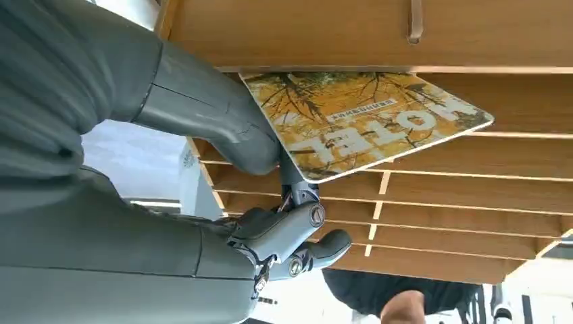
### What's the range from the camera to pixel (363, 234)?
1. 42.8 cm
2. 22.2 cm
2.

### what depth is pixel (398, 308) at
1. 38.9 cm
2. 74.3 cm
2.

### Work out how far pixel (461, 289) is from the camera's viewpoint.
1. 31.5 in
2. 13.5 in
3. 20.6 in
1.

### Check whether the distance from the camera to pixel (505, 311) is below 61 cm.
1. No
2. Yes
1.

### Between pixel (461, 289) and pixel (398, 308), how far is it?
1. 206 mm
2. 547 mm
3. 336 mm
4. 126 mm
1.

